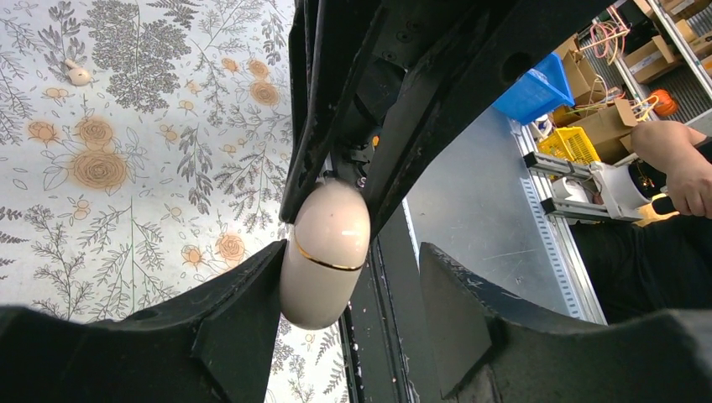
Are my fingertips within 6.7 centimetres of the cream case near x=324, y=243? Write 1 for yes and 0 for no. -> 1
